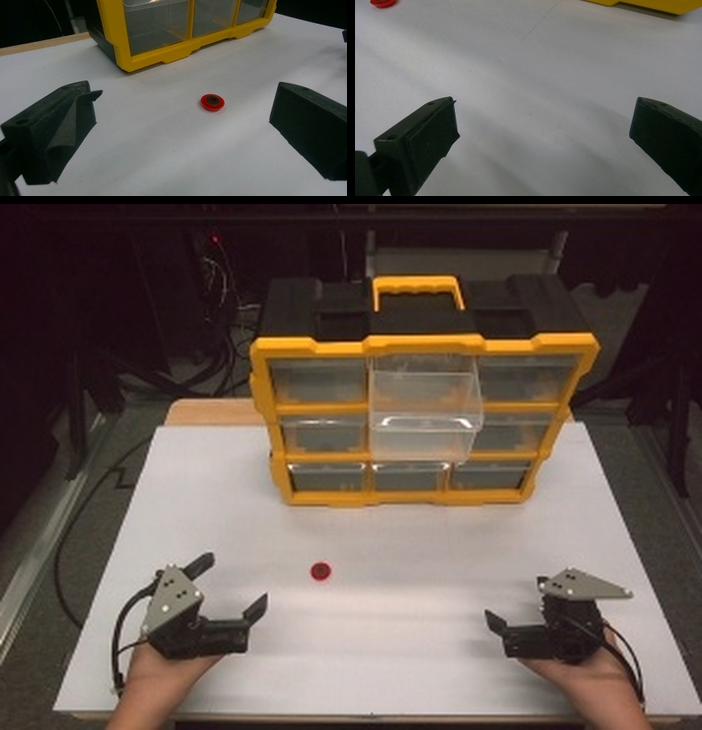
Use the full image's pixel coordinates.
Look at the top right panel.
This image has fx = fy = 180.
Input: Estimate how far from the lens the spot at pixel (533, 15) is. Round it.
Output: 20 centimeters
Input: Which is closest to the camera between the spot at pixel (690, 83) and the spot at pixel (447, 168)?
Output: the spot at pixel (447, 168)
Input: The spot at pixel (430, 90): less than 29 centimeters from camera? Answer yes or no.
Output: yes
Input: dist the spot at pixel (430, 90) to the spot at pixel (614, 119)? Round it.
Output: 15 centimeters
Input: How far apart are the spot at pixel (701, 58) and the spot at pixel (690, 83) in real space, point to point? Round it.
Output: 3 centimeters
